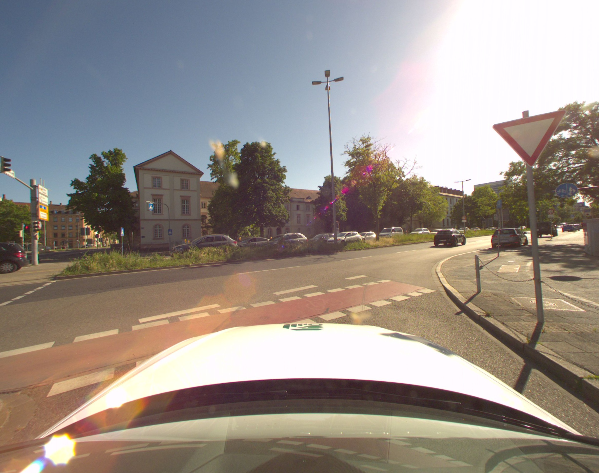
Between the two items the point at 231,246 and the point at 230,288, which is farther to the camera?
the point at 231,246

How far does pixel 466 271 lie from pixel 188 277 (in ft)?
33.3

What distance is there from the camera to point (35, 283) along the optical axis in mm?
8651

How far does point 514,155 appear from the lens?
3737 millimetres

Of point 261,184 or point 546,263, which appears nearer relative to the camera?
point 546,263

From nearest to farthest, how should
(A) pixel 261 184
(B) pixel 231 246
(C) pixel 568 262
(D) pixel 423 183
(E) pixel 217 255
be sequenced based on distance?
1. (C) pixel 568 262
2. (E) pixel 217 255
3. (B) pixel 231 246
4. (A) pixel 261 184
5. (D) pixel 423 183

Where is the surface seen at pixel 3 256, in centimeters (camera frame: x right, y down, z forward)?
(-1482, 100, 1214)

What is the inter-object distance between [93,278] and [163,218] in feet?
106

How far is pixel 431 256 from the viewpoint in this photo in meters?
14.7

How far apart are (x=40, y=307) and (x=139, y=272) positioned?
5206mm

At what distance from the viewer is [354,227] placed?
192ft

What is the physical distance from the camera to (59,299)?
6.08 meters

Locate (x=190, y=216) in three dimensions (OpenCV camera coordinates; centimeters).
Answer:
(-1829, -326, 4036)

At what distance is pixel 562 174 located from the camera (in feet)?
62.3

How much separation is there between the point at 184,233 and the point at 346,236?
2850cm

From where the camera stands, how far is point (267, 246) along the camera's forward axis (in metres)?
16.3

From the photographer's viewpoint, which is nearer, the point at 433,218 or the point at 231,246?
the point at 231,246

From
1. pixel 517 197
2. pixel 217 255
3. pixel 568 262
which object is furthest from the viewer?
pixel 517 197

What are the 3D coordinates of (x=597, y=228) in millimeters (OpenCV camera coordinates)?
(13034, -349, 10619)

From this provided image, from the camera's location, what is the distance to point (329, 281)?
25.2ft

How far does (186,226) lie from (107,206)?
35.1ft

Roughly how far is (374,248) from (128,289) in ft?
60.5

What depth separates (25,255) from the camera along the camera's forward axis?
12665mm
